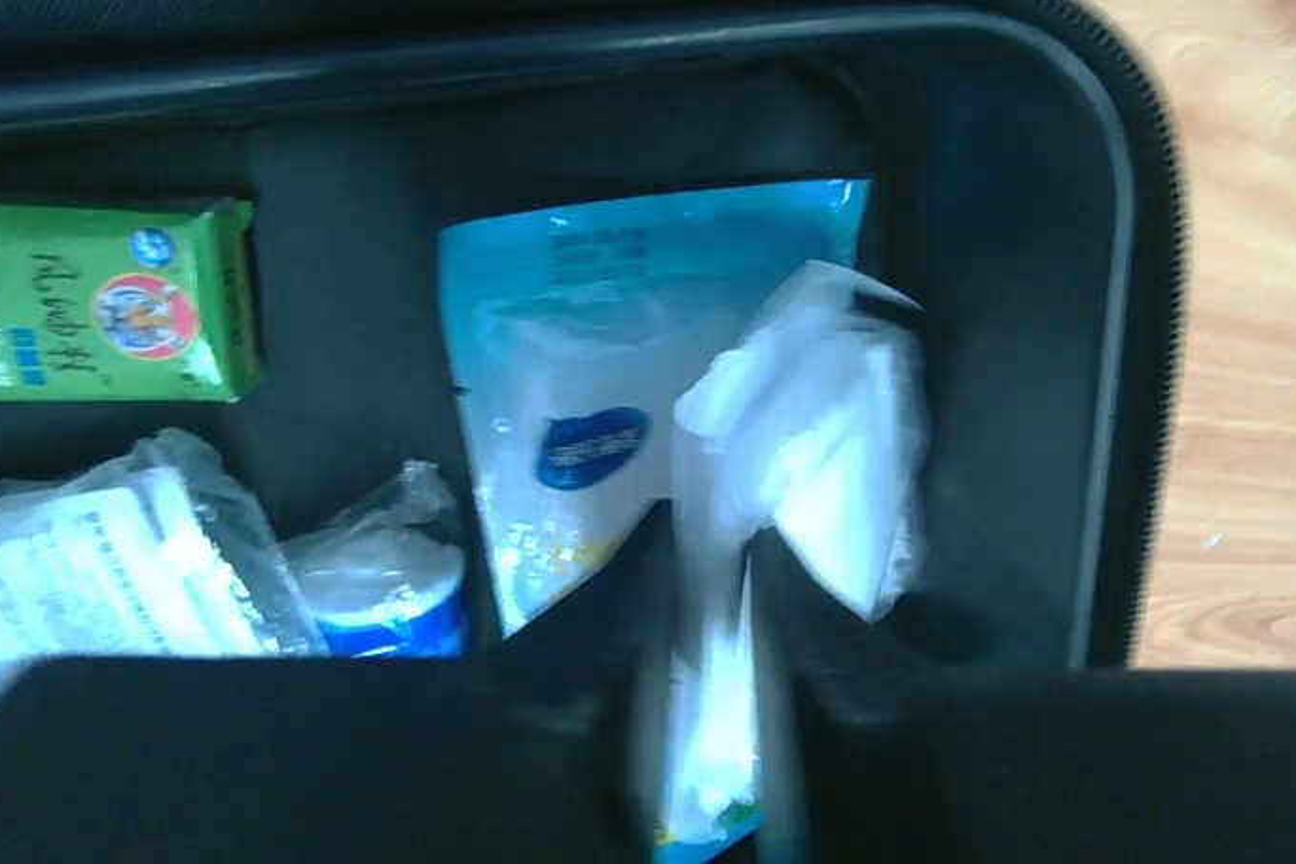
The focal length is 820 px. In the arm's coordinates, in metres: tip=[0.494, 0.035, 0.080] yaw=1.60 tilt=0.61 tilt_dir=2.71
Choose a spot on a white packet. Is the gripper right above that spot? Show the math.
White packet: at (815, 438)
Going straight down, the gripper lands at: (683, 478)
Offset right in the image: about 0.020 m
Offset up in the image: about 0.013 m
Image right, in the arm's axes = (cos(yaw), sin(yaw)) = (cos(1.60), sin(1.60)) = (-0.029, 1.000)
Image up, in the arm's axes = (-sin(yaw), cos(yaw)) = (-1.000, -0.029)
Move = offset right * image right + offset up * image up = 0.020 * (-0.029, 1.000) + 0.013 * (-1.000, -0.029) = (-0.014, 0.020) m
New position = tip + move = (0.494, 0.035) + (-0.014, 0.020) = (0.480, 0.055) m
Length of the move = sqrt((-0.014)^2 + 0.020^2) = 0.024 m
Lined up (within 0.02 m)? 0.024 >= 0.02, so no
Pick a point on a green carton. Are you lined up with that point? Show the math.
Green carton: at (65, 300)
Going straight down, the gripper lands at: (683, 478)
Offset right in the image: about -0.103 m
Offset up in the image: about 0.040 m
Image right, in the arm's axes = (cos(yaw), sin(yaw)) = (cos(1.60), sin(1.60)) = (-0.029, 1.000)
Image up, in the arm's axes = (-sin(yaw), cos(yaw)) = (-1.000, -0.029)
Move = offset right * image right + offset up * image up = -0.103 * (-0.029, 1.000) + 0.040 * (-1.000, -0.029) = (-0.037, -0.104) m
New position = tip + move = (0.494, 0.035) + (-0.037, -0.104) = (0.457, -0.069) m
Length of the move = sqrt((-0.037)^2 + (-0.104)^2) = 0.110 m
Lined up (within 0.02 m)? 0.110 >= 0.02, so no
